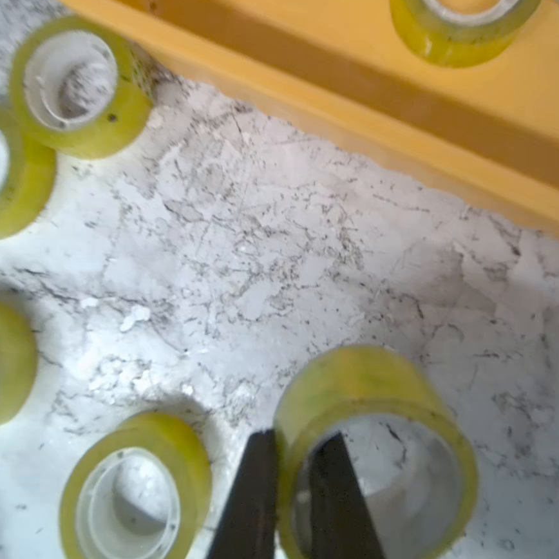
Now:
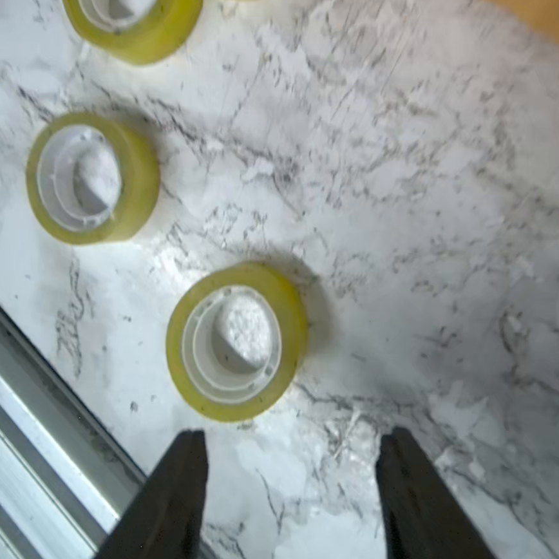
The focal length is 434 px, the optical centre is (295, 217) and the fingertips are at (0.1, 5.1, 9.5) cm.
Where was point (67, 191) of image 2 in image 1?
out of view
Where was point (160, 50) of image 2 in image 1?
[18, 222]
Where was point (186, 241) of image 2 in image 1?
[73, 406]
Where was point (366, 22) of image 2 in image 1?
[211, 161]
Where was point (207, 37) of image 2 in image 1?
[66, 199]
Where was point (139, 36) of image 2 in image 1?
out of view
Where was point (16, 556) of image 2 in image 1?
out of view
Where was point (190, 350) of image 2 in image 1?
[87, 530]
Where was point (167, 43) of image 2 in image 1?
[24, 215]
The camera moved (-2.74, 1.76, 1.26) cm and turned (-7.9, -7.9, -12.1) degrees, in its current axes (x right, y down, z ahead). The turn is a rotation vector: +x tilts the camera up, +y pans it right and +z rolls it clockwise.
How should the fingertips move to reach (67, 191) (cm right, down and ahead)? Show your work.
Match in image 1: out of view, so can't triangulate
Depth: about 16.9 cm
Right of the camera = (x - centre x) * depth / focal length = (67 - 295) * 16.9 / 434 = -8.9 cm
Down from the camera = (y - centre y) * depth / focal length = (191 - 217) * 16.9 / 434 = -1.0 cm
Offset = (right, down, depth) - fingertips = (-8.9, -1.0, 16.9) - (0.1, 5.1, 9.5) = (-9.0, -6.1, 7.4) cm
Between the fingers? no
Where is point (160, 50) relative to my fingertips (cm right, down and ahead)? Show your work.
Match in image 1: (18, 222)
Lens distortion: small, but non-square pixels can throw off triangulation
Depth: about 16.3 cm
Right of the camera: about -5.1 cm
Down from the camera: about -5.8 cm
Offset = (right, down, depth) - fingertips = (-5.1, -5.8, 16.3) - (0.1, 5.1, 9.5) = (-5.2, -10.9, 6.8) cm
Between the fingers? no
